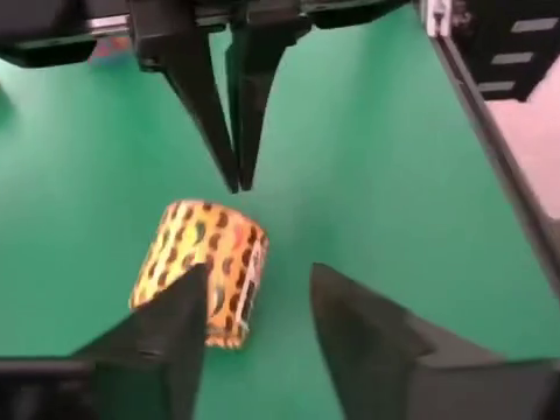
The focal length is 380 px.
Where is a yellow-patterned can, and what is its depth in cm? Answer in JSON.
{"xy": [208, 235], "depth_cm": 18.7}
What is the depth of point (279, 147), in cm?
29.2
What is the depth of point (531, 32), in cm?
45.3
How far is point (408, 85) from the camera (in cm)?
32.0
